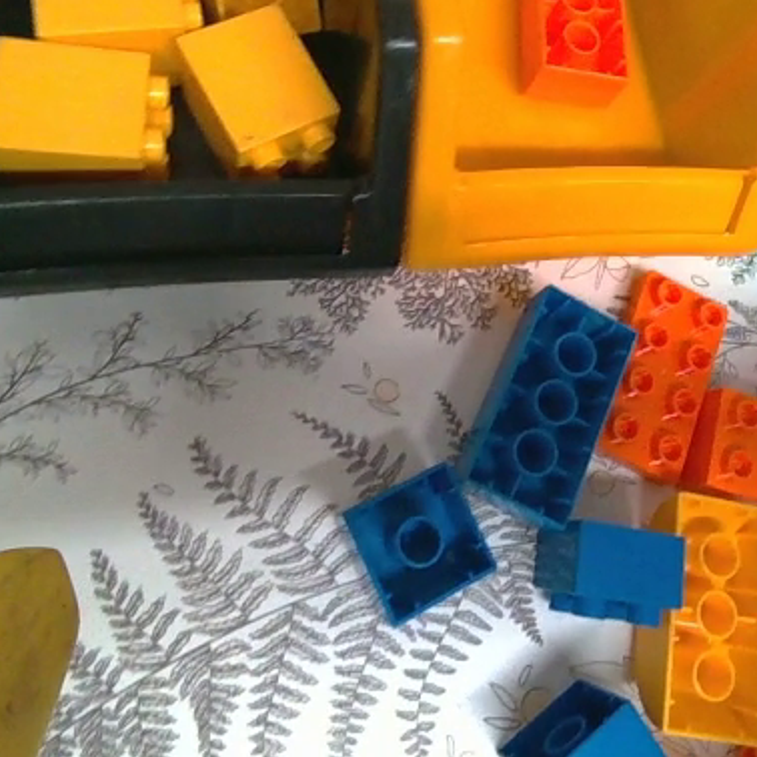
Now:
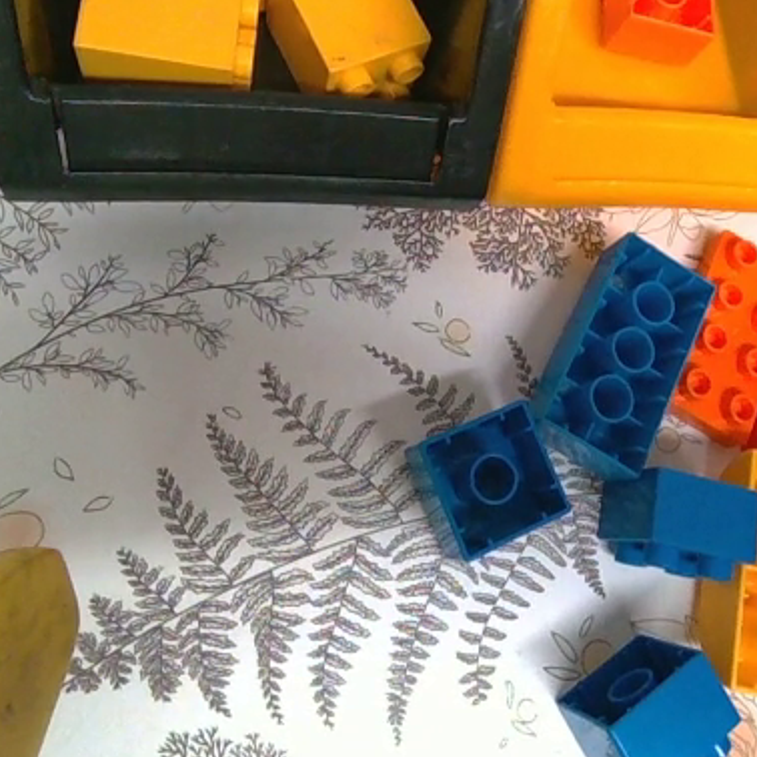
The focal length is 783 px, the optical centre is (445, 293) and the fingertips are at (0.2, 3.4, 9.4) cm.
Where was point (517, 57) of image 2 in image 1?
[414, 133]
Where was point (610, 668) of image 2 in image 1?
[548, 716]
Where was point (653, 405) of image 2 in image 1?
[578, 455]
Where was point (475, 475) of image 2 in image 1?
[401, 540]
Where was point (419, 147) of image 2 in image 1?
[328, 222]
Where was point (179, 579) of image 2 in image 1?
[117, 659]
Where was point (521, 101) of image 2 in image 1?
[423, 173]
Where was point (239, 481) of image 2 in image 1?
[173, 557]
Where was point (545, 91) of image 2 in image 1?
[448, 161]
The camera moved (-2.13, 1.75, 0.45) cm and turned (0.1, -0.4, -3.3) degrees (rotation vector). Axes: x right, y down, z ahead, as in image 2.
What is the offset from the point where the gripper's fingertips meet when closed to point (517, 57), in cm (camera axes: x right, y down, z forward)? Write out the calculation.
In image 1: (414, 133)
Lens distortion: small
Corrected for the turn = (414, 133) rotated by (-0.1, 0.4, 3.3) degrees = (429, 133)
Shift in x = 429 − 517 = -88 px
Pixels from centre = 429 − 445 = -16 px
Depth = (focal length × move right − pixels from centre × move ahead) / shift = (783 × (-2.13) − (-16) × 0.45) / (-88) = (-1667.79 − (-7.2)) / (-88) = -1660.59 / (-88) = 18.9 cm
Right of the camera = (x − centre x) × depth / focal length = (517 − 445) × 18.9 / 783 = 1.7 cm
Down from the camera = (y − centre y) × depth / focal length = (57 − 293) × 18.9 / 783 = -5.7 cm
Offset = (right, down, depth) − fingertips = (1.7, -5.7, 18.9) − (0.2, 3.4, 9.4) = (1.5, -9.1, 9.5) cm
Between the fingers? no
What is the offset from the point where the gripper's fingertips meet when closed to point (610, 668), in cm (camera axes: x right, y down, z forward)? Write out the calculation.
In image 1: (548, 716)
Lens distortion: small
Corrected for the turn = (548, 716) rotated by (-0.1, 0.4, 3.3) degrees = (529, 724)
Shift in x = 529 − 610 = -81 px
Pixels from centre = 529 − 445 = 84 px
Depth = (focal length × move right − pixels from centre × move ahead) / shift = (783 × (-2.13) − 84 × 0.45) / (-81) = (-1667.79 − 37.8) / (-81) = -1705.59 / (-81) = 21.1 cm
Right of the camera = (x − centre x) × depth / focal length = (610 − 445) × 21.1 / 783 = 4.4 cm
Down from the camera = (y − centre y) × depth / focal length = (668 − 293) × 21.1 / 783 = 10.1 cm
Offset = (right, down, depth) − fingertips = (4.4, 10.1, 21.1) − (0.2, 3.4, 9.4) = (4.2, 6.7, 11.7) cm
Between the fingers? no
